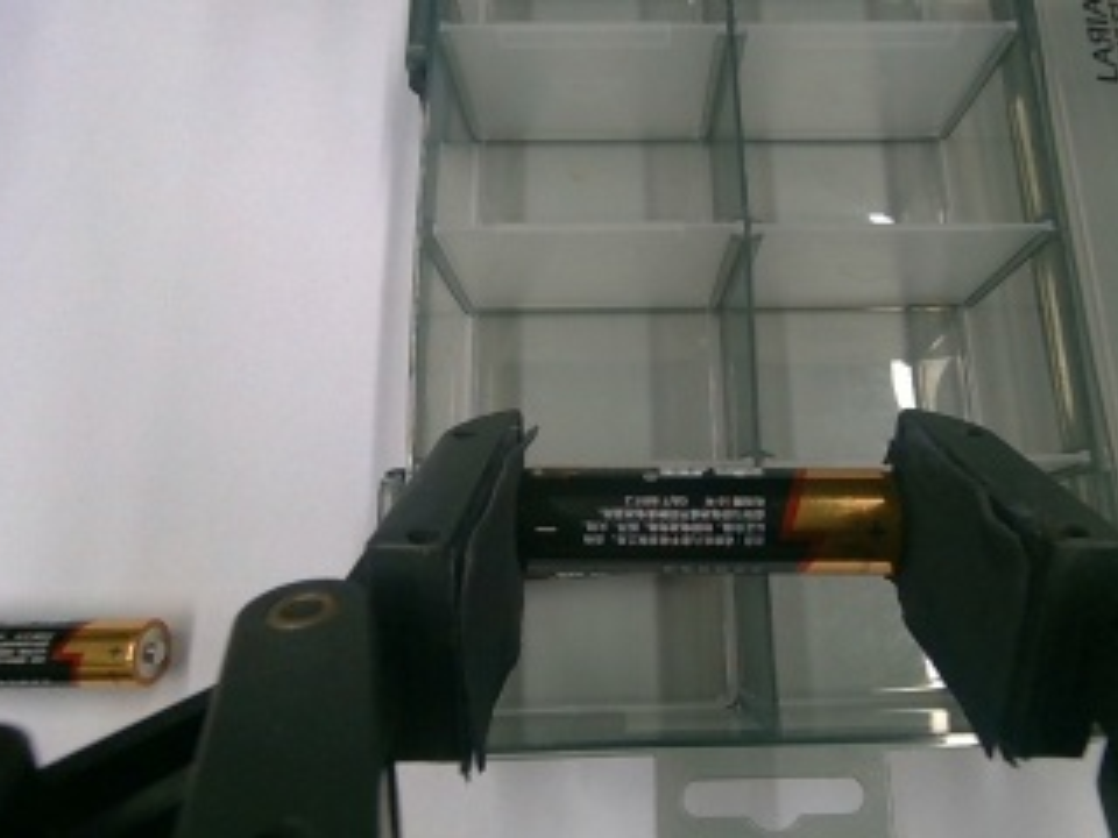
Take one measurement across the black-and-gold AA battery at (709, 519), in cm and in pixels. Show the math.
Real span ≈ 1.1 cm
Edge pixels: (709, 469), (709, 570)
Apparent span = 570 − 469 = 101 px
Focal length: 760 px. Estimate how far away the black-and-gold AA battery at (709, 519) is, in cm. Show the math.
Distance = focal length × real span / apparent span = 760 × 1.1 / 101 = 8.3 cm
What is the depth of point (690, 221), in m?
0.20
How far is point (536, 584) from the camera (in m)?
0.17
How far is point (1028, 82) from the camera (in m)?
0.17
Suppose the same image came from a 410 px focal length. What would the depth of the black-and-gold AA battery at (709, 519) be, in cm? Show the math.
Distance = focal length × real span / apparent span = 410 × 1.1 / 101 = 4.5 cm
